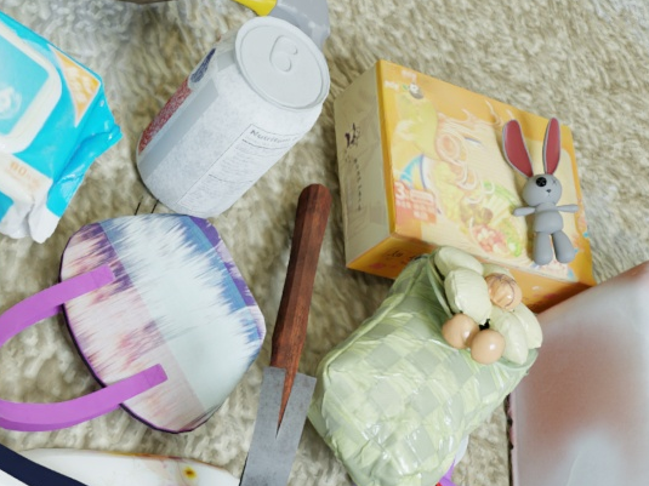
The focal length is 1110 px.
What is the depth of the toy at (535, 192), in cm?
81.3
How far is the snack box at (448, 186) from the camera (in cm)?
84.7
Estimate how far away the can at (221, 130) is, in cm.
71.6
